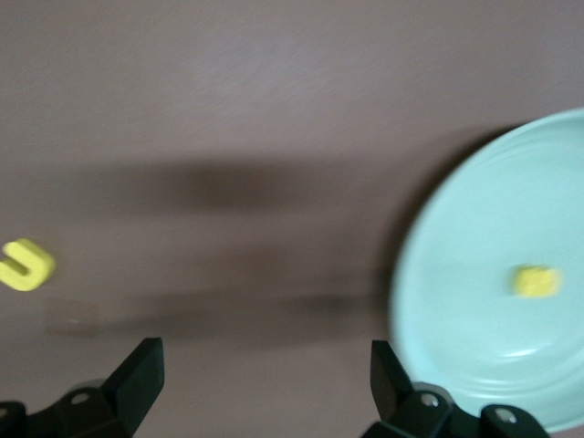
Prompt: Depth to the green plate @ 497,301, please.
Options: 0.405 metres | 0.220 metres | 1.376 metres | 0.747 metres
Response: 0.220 metres

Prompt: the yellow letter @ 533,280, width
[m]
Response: 0.019 metres

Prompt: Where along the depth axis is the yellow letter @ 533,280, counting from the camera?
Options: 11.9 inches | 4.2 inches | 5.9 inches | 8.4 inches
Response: 8.4 inches

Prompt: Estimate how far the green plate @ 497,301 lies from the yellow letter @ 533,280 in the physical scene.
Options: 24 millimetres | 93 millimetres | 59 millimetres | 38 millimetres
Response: 24 millimetres

